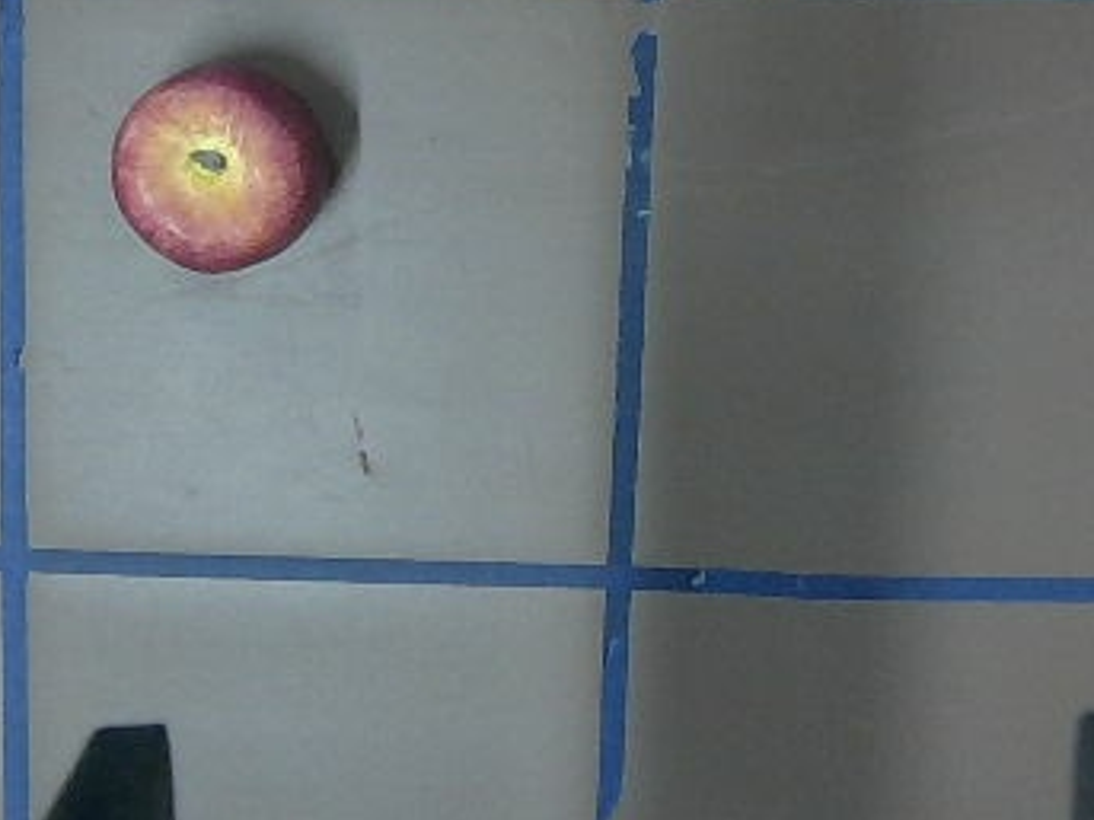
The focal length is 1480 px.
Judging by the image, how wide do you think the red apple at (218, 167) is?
I'd estimate 77 mm.
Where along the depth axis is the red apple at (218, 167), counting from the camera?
501 mm.
